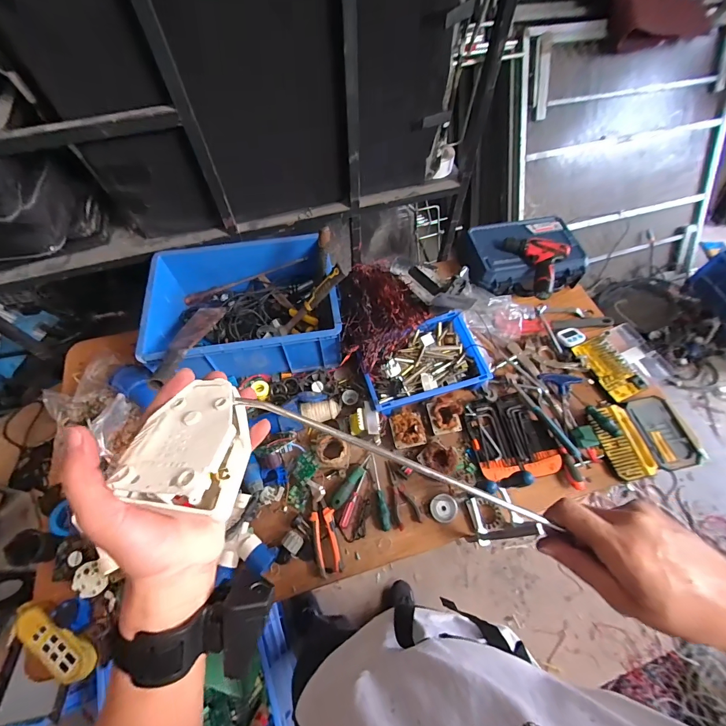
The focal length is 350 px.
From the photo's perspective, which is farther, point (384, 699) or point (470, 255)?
point (470, 255)

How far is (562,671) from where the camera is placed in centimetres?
125.0

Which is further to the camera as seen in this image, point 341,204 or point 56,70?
point 341,204

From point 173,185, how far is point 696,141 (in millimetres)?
2611

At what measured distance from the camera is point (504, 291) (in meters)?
1.128

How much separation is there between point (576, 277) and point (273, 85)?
1.014 meters

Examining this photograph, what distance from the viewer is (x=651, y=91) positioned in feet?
5.636

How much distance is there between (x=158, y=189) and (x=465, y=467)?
3.480 feet

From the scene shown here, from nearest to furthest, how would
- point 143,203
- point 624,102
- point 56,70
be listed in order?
point 56,70, point 143,203, point 624,102

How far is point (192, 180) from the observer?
2.898 feet

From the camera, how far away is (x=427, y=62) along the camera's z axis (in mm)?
843

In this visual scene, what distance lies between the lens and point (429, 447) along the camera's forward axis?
84.5 cm

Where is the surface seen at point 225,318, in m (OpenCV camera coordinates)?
(-0.387, -0.126, 0.985)

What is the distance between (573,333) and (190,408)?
3.660 ft

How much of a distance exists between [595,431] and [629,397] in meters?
0.172

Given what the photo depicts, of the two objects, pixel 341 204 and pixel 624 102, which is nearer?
pixel 341 204

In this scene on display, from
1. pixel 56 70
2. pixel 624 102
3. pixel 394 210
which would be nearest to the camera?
pixel 56 70

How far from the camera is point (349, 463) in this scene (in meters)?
0.887

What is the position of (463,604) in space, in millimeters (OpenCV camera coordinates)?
(400, 963, 1397)

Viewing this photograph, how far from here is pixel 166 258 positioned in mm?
999

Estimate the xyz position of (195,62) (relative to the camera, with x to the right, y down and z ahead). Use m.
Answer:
(-0.336, -0.603, 0.701)

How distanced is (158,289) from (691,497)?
102.75 inches

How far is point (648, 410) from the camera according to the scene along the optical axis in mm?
943
